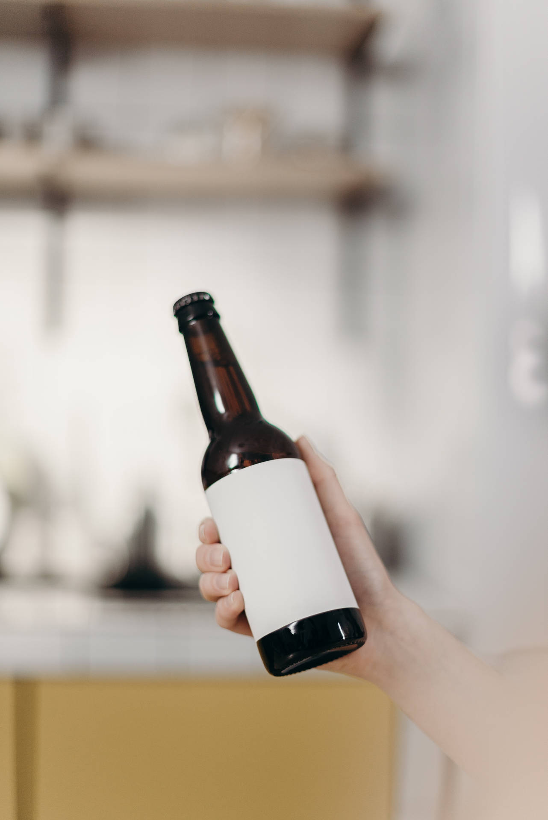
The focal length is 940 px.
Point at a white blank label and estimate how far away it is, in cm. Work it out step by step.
Location: (278, 543)
Edges: (250, 467), (306, 616)
Size in the image = √((306 - 250)² + (616 - 467)²) = 159 px
Real size ≈ 8.9 cm
Distance = focal length · real size / size in the image = 940 · 8.9 / 159 = 52.6 cm
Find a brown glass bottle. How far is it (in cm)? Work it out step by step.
Location: (265, 509)
Edges: (190, 296), (321, 663)
Size in the image = √((321 - 190)² + (663 - 296)²) = 390 px
Real size ≈ 22.1 cm
Distance = focal length · real size / size in the image = 940 · 22.1 / 390 = 53.3 cm
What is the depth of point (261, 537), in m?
0.525
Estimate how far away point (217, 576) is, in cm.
59.8
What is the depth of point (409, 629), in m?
0.639
